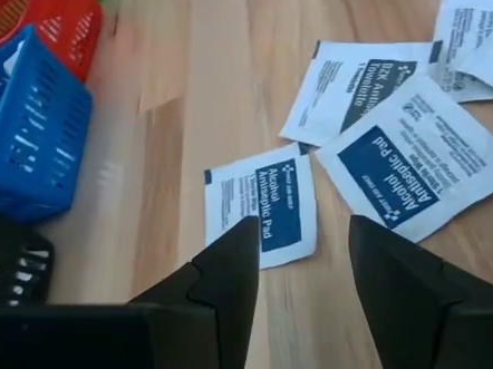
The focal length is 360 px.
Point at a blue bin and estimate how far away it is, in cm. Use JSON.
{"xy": [1, 133], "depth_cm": 18.1}
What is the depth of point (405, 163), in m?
0.125
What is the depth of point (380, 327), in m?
0.084
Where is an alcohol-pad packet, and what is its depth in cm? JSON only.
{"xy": [473, 12], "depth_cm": 13.7}
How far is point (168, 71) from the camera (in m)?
0.227
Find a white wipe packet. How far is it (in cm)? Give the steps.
Pixel: (416, 163)
Edges: (355, 212), (474, 119)
Apparent size = √((474 − 355)² + (212 − 119)²) = 151 px
Real size ≈ 5.0 cm
Depth = focal length × real size ÷ apparent size = 360 × 5.0 ÷ 151 = 11.9 cm
